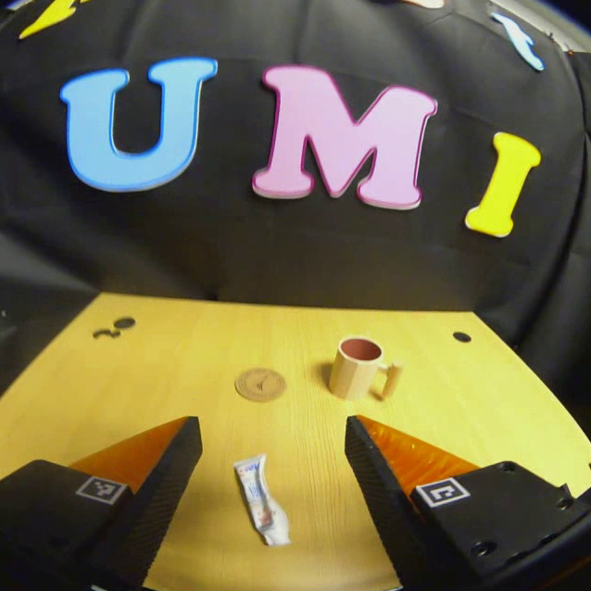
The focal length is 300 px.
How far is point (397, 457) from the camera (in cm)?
9.7
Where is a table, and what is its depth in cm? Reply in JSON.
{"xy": [130, 384], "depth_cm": 45.2}
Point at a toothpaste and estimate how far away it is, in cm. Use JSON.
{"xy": [261, 510], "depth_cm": 26.4}
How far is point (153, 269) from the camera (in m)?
0.660
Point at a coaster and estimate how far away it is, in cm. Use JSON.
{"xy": [259, 383], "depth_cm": 50.0}
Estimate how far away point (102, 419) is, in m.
0.368
